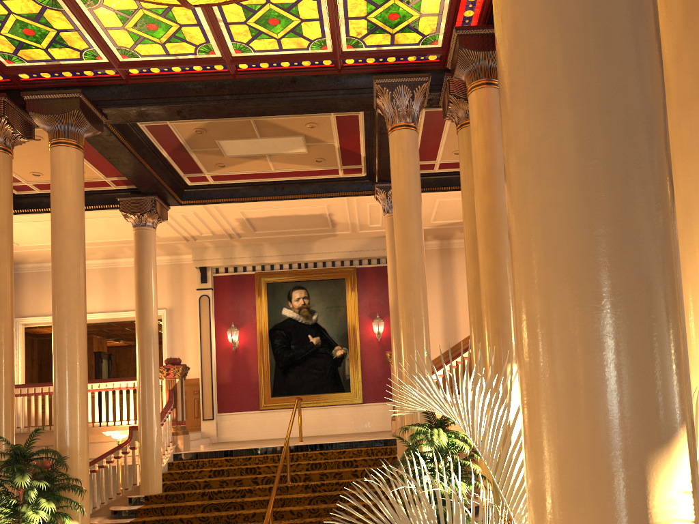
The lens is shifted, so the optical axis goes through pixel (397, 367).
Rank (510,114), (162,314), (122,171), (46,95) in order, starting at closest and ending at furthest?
(510,114) < (46,95) < (122,171) < (162,314)

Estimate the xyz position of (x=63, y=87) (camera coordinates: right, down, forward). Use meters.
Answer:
(-3.99, -3.32, 7.03)

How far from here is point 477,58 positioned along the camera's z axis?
6112 mm

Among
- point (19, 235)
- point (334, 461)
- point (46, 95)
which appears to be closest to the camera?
point (46, 95)

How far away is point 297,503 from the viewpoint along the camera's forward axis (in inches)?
370

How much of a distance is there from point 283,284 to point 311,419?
137 inches

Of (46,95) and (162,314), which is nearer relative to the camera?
(46,95)

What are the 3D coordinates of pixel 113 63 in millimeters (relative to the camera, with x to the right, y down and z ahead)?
(-3208, -3400, 6636)

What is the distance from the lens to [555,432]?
118 centimetres

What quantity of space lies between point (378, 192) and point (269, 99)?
3.16 meters

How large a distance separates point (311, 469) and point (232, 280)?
21.8 ft

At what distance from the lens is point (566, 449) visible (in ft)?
3.81

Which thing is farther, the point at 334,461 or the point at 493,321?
the point at 334,461

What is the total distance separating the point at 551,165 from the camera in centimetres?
119

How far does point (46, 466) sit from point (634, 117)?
10738 mm

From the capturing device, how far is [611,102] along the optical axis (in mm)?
1156

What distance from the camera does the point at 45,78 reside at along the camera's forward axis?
6.91 m

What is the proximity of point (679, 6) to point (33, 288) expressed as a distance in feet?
53.7

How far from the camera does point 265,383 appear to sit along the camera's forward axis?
14.7m

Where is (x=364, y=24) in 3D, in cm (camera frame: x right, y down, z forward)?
(-39, -366, 633)

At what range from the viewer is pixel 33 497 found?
573 cm

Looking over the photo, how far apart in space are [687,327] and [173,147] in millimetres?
8686

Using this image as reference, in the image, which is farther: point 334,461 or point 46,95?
point 334,461
